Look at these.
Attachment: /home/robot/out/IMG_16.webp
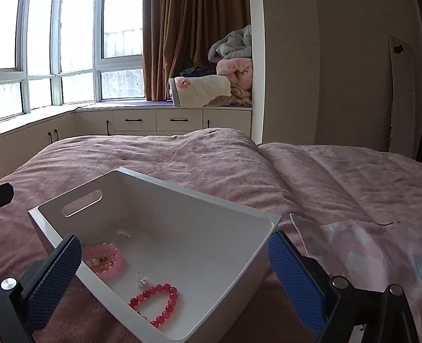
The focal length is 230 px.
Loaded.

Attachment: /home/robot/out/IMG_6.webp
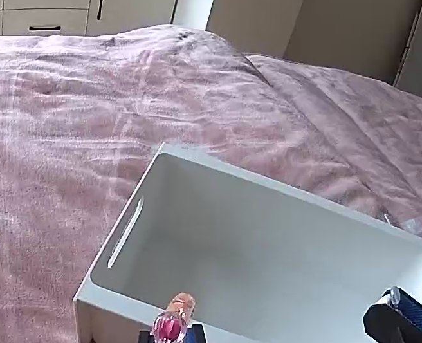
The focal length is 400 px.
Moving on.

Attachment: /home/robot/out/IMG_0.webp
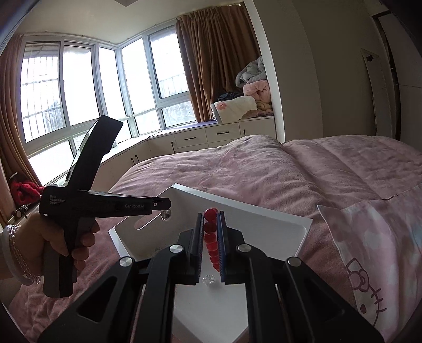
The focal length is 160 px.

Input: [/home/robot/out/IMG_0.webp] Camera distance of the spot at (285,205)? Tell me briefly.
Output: The camera is 29.1cm from the spot at (285,205).
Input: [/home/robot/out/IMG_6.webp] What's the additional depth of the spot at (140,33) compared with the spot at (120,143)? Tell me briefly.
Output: The gap is 26.9cm.
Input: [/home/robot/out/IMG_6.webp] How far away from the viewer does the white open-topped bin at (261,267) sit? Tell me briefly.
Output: Looks like 41.1cm.
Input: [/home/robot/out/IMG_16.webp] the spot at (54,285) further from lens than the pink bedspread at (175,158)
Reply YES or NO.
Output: NO
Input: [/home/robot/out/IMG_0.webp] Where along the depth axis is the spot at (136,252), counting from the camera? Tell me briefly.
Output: Its depth is about 30.1cm.
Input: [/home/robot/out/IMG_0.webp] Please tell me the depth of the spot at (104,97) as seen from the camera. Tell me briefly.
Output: The spot at (104,97) sits about 176.3cm away.
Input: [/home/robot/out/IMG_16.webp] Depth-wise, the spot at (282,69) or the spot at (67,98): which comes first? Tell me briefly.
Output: The spot at (282,69) is nearer the lens.
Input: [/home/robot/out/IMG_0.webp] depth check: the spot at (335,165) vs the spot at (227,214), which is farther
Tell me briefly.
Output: The spot at (335,165) is further.
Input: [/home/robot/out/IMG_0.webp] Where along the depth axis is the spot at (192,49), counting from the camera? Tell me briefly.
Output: I'd say 166.1cm.
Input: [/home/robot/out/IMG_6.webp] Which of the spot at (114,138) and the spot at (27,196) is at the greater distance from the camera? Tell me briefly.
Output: Looks like the spot at (114,138).
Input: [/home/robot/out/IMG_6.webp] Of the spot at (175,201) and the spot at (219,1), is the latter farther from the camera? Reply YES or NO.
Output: YES
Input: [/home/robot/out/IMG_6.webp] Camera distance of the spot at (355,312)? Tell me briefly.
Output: Somewhere near 39.5cm.
